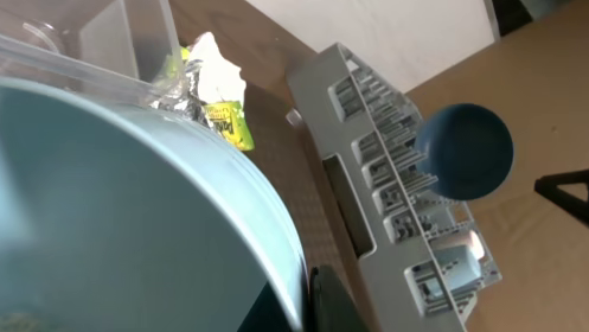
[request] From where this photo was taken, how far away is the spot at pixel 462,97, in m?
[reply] 1.075
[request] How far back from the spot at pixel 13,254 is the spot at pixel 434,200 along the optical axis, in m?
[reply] 0.700
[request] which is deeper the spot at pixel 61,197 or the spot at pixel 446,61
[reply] spot at pixel 446,61
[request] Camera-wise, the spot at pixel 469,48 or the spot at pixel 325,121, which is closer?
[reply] spot at pixel 325,121
